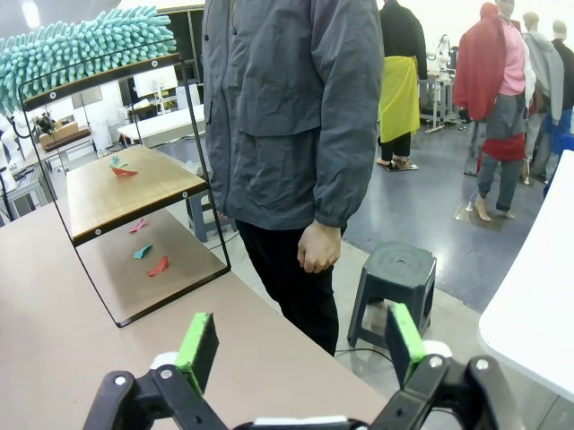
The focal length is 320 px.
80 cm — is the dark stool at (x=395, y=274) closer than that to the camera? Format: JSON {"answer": false}
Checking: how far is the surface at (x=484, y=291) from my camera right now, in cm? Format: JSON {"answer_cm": 144.0}
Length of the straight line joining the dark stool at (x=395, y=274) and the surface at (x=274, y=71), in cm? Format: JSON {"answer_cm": 86.6}
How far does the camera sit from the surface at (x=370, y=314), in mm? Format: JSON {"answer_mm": 1408}
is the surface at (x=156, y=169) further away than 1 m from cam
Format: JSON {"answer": false}
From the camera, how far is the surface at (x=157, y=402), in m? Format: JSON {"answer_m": 0.087}
